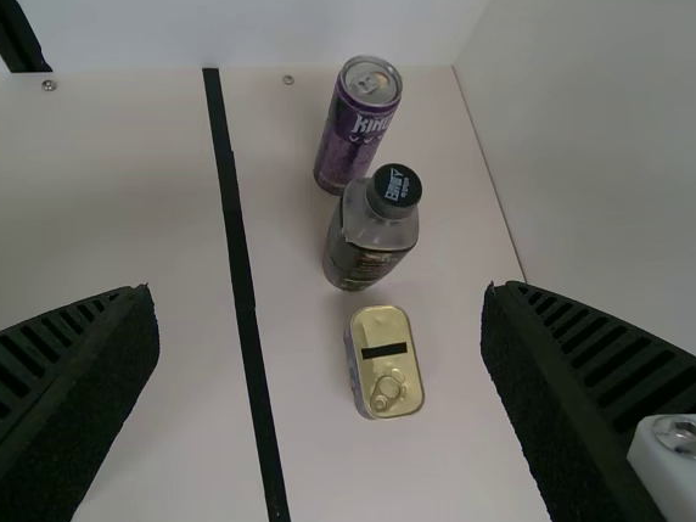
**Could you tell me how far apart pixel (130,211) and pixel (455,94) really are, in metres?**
0.422 m.

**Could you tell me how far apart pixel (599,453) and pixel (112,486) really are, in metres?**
0.428 m.

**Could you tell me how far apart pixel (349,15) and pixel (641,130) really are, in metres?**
0.326 m.

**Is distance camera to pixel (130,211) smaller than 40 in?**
Yep.

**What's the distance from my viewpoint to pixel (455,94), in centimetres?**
62.5 cm.

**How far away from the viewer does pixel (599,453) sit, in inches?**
2.4 in.

